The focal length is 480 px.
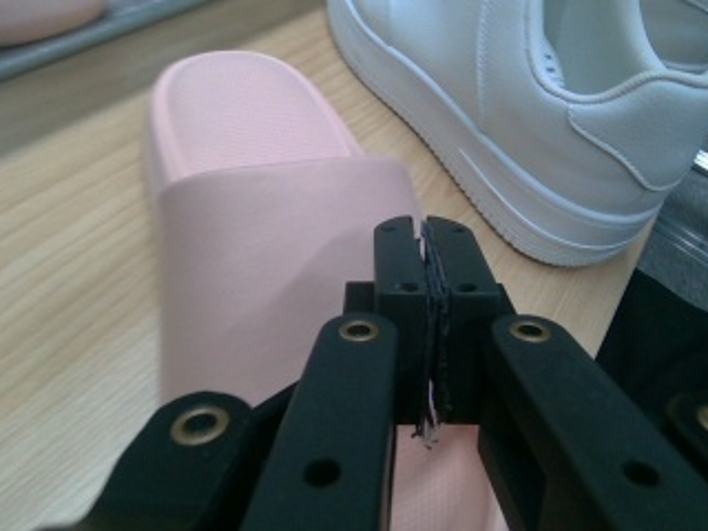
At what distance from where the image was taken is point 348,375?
0.07 meters

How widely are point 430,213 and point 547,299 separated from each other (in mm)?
70

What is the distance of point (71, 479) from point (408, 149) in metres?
0.21

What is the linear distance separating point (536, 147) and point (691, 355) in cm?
21.9

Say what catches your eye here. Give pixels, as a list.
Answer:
- pink slipper (251,222)

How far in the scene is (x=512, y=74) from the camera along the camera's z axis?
19.8cm

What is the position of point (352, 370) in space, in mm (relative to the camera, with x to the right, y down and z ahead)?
(0, 15, 67)

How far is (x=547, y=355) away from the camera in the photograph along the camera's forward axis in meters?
0.07

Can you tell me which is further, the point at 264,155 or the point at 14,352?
the point at 264,155

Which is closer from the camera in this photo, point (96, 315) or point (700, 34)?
point (96, 315)

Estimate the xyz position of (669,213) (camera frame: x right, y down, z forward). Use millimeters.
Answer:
(829, -137, 1202)

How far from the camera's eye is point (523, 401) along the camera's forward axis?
62mm

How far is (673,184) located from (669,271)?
1.08m

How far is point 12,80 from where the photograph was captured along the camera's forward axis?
24.4cm

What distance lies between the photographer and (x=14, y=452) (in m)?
0.15

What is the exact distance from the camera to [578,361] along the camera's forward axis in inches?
2.61

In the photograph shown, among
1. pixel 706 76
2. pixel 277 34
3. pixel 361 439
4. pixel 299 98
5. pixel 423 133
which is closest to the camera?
pixel 361 439

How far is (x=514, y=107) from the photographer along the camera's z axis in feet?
0.66
